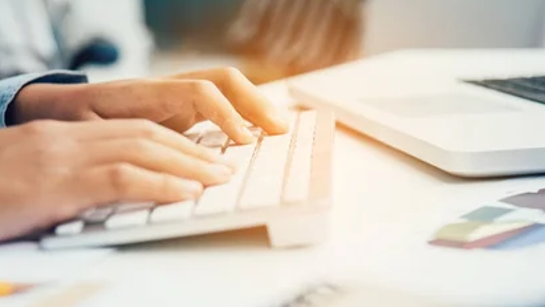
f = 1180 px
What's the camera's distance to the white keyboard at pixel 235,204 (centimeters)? 59.1 cm
